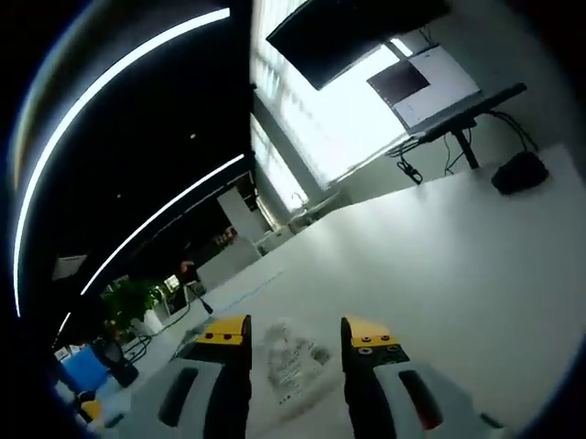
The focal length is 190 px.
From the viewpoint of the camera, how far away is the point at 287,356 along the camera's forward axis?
0.166 metres

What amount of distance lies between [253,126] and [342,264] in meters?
3.681

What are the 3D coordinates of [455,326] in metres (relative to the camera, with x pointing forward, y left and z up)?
(0.089, -0.103, -0.068)

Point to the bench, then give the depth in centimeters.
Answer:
[439,265], 15.8 centimeters

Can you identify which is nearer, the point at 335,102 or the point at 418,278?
the point at 418,278

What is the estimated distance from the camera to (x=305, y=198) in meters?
2.970

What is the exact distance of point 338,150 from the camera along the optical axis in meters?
1.654

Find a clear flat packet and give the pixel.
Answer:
(295,359)

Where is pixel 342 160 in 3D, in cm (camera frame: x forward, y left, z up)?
(168.1, -34.5, 59.6)

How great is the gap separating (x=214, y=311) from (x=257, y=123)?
128.24 inches

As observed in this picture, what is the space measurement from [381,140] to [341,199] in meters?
0.799

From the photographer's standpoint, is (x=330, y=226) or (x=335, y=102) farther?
(x=335, y=102)

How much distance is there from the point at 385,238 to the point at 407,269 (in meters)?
0.122

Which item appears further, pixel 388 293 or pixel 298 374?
pixel 388 293

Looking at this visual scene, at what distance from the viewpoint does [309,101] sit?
5.029 ft

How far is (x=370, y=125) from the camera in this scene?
1170 millimetres

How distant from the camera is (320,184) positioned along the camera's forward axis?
7.434 feet

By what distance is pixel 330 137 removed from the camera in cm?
162.1

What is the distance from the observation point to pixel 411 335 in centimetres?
11.1
